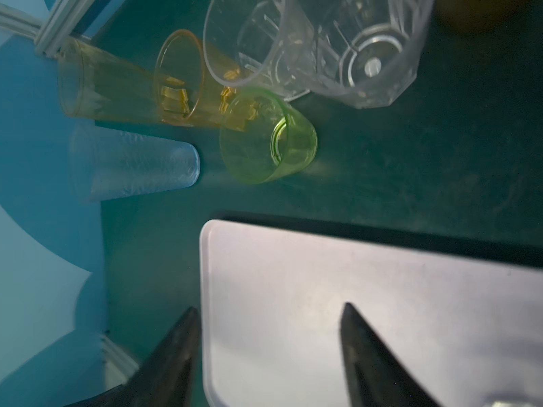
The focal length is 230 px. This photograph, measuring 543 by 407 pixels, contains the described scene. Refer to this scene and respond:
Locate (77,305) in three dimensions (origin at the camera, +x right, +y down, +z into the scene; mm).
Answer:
(-491, 240, 580)

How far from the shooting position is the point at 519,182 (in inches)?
6.20

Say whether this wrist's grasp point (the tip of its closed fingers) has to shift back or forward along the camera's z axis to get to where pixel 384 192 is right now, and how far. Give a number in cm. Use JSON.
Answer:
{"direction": "forward", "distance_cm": 10.6}

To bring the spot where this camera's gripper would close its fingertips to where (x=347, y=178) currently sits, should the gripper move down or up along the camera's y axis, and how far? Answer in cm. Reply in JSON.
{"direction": "up", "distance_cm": 6.7}

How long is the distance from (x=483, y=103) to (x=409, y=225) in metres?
0.097

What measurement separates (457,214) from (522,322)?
0.075 m

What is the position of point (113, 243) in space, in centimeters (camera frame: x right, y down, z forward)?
(-39.1, 9.1, 55.8)

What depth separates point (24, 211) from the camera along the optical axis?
0.493 m

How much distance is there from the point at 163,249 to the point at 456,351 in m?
0.418

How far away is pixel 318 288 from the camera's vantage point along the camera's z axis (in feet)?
0.817

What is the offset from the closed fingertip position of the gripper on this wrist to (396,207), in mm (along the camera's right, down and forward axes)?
(111, -41, 102)

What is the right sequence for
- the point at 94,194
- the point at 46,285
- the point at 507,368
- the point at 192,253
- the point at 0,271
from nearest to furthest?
1. the point at 507,368
2. the point at 94,194
3. the point at 192,253
4. the point at 0,271
5. the point at 46,285

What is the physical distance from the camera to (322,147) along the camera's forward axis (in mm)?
231

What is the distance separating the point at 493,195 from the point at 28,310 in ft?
2.682

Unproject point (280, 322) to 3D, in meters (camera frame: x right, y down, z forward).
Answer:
(0.010, 0.132, 0.284)

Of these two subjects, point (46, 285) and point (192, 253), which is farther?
point (46, 285)

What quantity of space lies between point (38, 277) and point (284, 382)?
1.967 feet

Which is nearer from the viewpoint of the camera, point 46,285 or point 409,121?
point 409,121

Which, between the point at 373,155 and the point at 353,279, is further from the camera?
the point at 353,279

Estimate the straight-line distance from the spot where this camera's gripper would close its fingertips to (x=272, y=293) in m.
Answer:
0.197

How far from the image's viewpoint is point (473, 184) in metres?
0.170

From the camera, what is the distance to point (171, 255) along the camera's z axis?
1.352 feet

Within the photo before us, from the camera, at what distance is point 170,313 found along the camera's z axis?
43.4 centimetres

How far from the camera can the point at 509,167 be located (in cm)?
15.9

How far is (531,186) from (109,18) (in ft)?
2.340

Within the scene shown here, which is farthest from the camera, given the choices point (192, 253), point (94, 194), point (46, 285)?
point (46, 285)

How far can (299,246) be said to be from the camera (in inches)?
10.05
